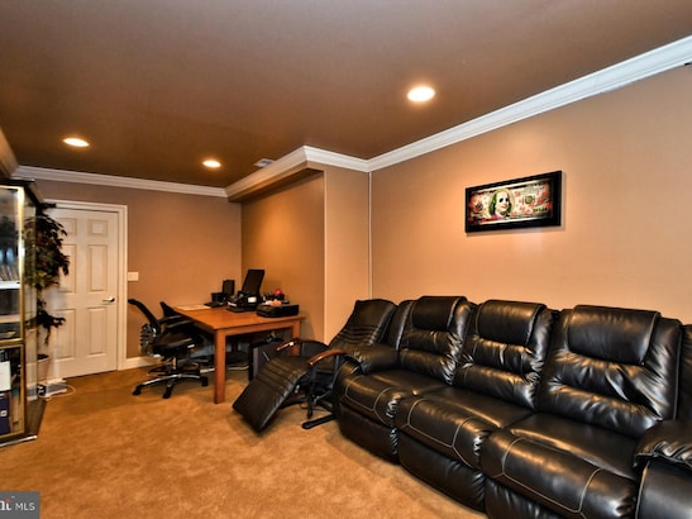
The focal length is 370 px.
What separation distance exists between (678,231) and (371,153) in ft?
8.49

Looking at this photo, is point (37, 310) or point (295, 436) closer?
point (295, 436)

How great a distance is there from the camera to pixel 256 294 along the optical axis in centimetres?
464

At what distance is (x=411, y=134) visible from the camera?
3251mm

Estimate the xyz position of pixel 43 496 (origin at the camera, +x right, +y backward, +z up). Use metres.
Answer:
(-1.74, -2.19, -1.37)

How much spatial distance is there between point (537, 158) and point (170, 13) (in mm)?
2383

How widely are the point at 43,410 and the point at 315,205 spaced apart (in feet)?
10.4

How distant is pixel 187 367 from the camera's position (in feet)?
14.8

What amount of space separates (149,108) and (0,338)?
2.07 metres

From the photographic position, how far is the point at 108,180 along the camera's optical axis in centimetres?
472

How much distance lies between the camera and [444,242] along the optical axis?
327 cm

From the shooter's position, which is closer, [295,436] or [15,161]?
[295,436]

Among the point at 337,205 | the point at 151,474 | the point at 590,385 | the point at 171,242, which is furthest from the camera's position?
the point at 171,242

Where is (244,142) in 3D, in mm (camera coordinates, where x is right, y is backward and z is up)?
(-936, -3455, 1090)

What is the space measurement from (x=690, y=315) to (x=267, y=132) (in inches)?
125

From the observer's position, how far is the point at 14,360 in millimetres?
2924

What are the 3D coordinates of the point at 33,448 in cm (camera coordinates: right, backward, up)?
(-226, -276, -137)

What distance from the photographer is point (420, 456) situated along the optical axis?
216 cm

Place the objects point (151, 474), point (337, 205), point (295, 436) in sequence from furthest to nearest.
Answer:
1. point (337, 205)
2. point (295, 436)
3. point (151, 474)

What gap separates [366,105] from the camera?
2.65m

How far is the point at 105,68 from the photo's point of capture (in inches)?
86.1

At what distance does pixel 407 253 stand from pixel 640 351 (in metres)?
2.07

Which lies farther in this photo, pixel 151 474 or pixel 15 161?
pixel 15 161
